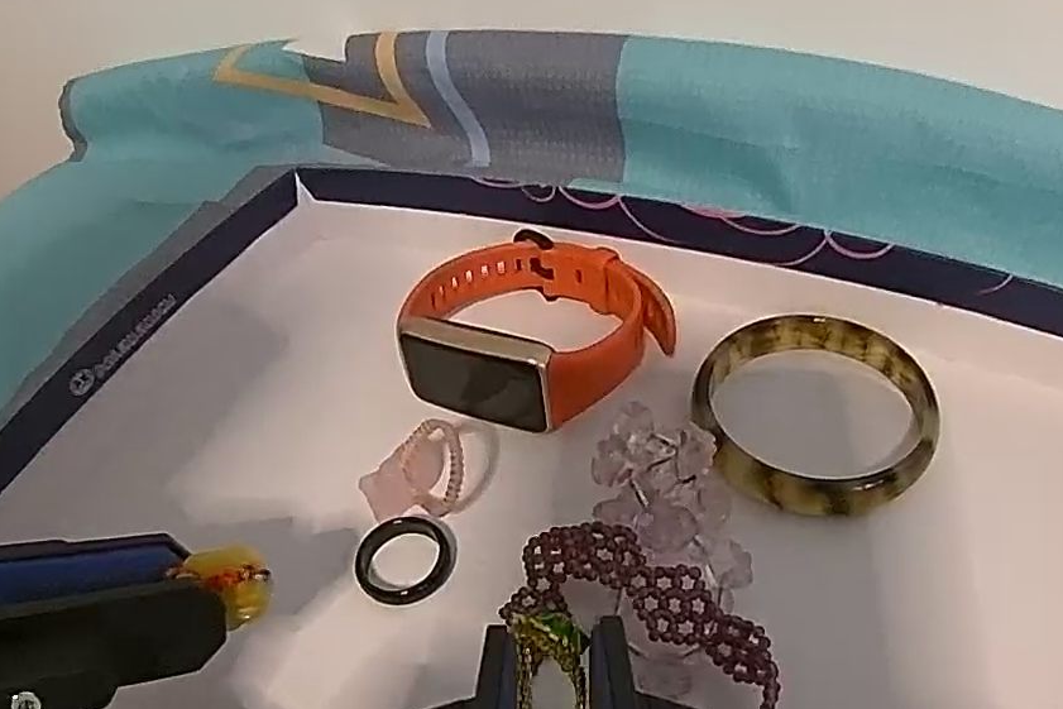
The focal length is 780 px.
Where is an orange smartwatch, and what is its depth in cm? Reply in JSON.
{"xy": [475, 373], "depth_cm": 18.5}
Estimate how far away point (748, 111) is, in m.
0.252
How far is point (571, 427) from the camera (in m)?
0.192
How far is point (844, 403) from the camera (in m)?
0.185
